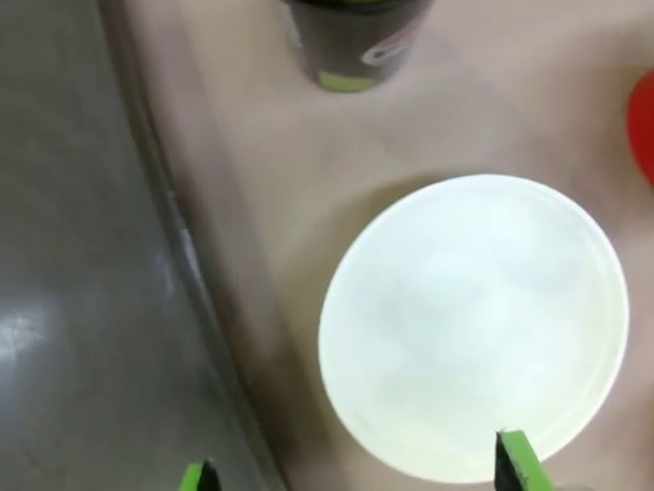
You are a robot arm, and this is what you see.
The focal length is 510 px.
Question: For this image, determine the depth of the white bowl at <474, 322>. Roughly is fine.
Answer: 0.20 meters

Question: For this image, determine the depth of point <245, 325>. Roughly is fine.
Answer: 0.21 meters

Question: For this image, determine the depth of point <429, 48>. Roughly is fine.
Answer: 0.20 meters

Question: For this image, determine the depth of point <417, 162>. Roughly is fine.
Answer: 0.21 meters

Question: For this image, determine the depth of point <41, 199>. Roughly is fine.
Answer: 0.19 meters

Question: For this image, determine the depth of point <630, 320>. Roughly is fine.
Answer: 0.23 meters

